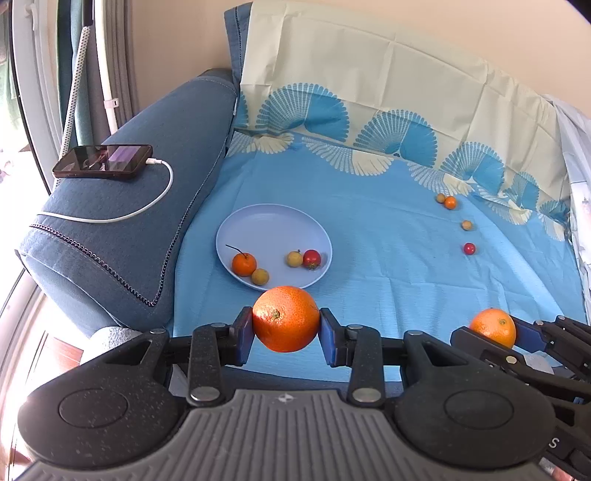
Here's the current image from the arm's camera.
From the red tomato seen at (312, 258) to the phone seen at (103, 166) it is 35.8 cm.
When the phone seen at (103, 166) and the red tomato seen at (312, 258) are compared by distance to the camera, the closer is the phone.
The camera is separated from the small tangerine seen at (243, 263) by 42.0 cm.
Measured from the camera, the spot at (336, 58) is 60.5 cm away.
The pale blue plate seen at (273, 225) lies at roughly 51.4 cm from the camera.
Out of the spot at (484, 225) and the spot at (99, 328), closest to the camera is the spot at (99, 328).
